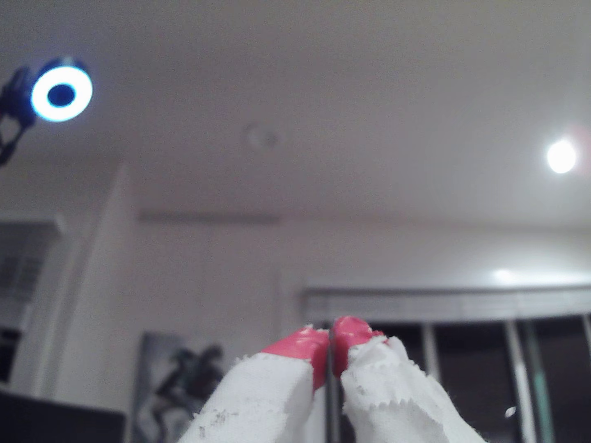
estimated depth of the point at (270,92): 1.122 m
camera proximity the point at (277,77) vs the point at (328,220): the point at (277,77)
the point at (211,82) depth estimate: 1.104 m
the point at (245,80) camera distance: 1.097 m
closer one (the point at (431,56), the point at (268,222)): the point at (431,56)
